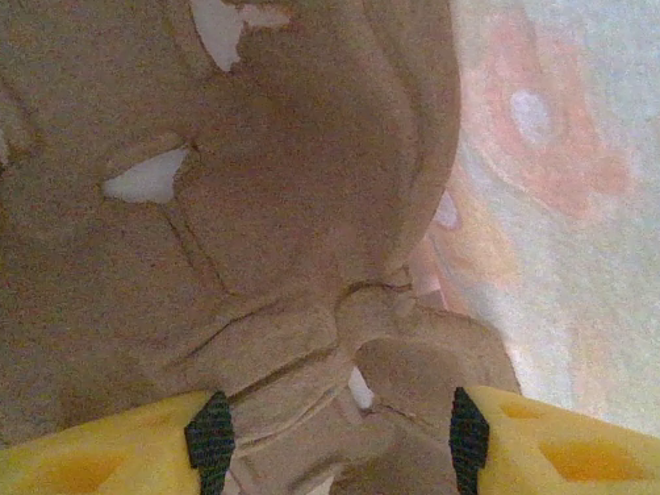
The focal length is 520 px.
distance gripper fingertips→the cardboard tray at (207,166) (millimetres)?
62
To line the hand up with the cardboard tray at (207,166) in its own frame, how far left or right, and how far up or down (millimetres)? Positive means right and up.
(-30, 30)
